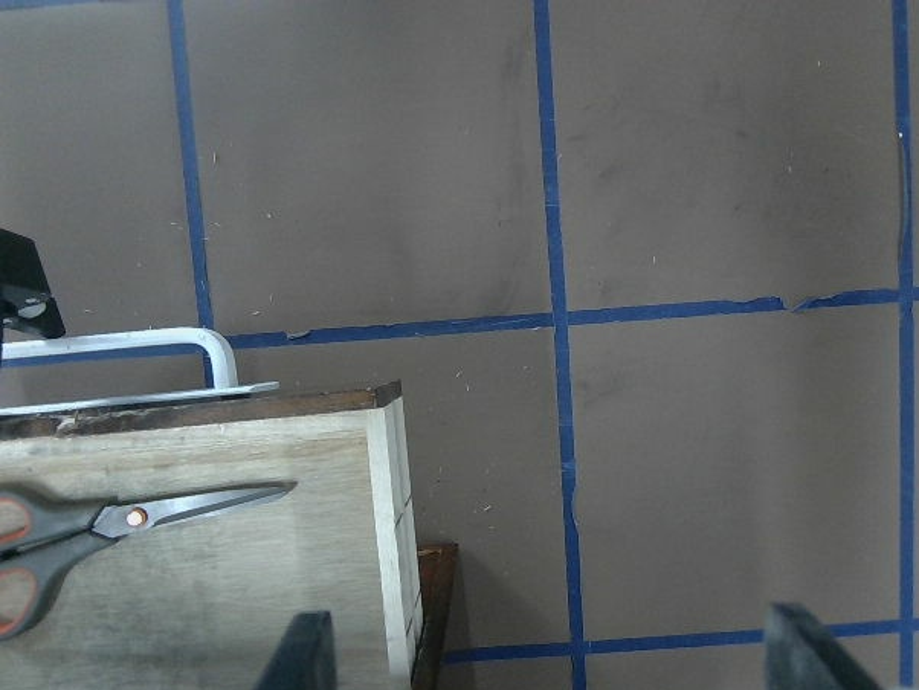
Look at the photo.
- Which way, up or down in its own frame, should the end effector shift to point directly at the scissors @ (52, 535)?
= Down
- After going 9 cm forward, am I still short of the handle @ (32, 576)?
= Yes
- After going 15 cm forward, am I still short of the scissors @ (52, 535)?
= Yes
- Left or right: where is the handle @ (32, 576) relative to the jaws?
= left
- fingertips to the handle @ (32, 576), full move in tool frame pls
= Left: 25.4 cm, down: 7.2 cm and forward: 20.0 cm
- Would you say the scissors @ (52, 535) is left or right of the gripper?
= left
